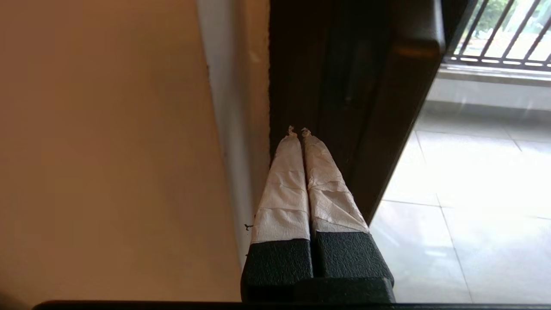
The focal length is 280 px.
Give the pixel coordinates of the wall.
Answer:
(108, 142)

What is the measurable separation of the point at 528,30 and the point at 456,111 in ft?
1.99

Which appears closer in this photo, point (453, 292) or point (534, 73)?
point (453, 292)

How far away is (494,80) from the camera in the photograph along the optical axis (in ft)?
5.76

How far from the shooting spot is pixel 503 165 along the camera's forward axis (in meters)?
1.56

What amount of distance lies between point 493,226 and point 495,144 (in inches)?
24.91

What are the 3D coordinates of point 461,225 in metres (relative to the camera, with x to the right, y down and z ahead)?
(0.872, 0.316, 1.301)

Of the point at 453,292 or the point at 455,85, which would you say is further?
the point at 455,85

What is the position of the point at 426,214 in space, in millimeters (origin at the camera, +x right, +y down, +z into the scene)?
(727, 271, 1341)

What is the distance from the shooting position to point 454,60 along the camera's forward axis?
1.89 meters

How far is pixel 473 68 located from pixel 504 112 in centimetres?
36.0

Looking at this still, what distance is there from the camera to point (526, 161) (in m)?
1.58

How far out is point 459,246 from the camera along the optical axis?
1.23 meters

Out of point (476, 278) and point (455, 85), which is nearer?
point (476, 278)

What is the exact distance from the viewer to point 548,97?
5.787 feet

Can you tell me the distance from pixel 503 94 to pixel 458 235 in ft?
3.77

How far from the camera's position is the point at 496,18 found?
1.72m

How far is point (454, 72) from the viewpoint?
5.893ft
